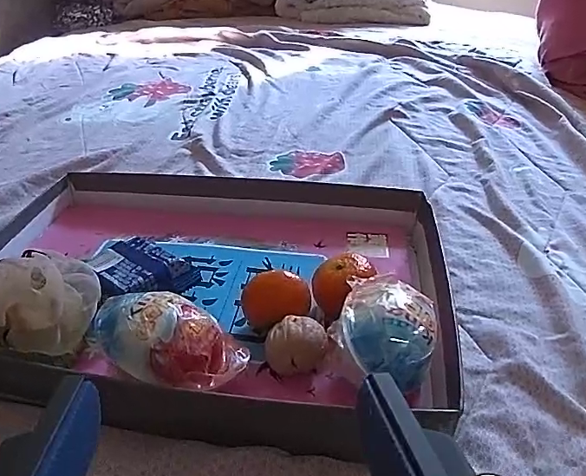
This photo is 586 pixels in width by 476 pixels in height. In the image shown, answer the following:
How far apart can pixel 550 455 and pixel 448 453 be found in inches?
7.14

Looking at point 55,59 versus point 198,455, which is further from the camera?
point 55,59

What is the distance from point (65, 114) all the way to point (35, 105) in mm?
76

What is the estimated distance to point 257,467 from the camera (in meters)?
0.223

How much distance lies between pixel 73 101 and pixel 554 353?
0.635m

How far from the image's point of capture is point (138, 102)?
651 millimetres

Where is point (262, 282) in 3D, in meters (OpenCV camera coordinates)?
(-0.017, 0.024, 0.293)

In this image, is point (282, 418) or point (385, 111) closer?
point (282, 418)

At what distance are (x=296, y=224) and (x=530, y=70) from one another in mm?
588

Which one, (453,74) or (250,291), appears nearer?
(250,291)

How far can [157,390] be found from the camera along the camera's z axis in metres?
0.225

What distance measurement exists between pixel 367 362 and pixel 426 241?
0.164m

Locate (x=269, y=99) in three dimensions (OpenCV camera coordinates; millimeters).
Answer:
(-28, -175, 659)

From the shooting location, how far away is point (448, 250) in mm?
390

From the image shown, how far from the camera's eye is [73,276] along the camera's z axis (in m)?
0.259

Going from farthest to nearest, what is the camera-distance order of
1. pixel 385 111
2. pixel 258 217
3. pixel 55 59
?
pixel 55 59
pixel 385 111
pixel 258 217

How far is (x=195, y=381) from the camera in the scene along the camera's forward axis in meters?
0.234

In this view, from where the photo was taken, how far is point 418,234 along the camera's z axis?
0.391 metres

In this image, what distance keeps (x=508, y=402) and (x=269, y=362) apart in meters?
0.130

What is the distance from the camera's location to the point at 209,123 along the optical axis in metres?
0.592

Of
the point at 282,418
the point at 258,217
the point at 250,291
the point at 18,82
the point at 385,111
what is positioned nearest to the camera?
the point at 282,418

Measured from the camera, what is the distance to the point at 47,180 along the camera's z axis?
1.545 ft

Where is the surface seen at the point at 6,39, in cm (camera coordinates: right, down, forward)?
(-67.6, -48.7, 108.4)
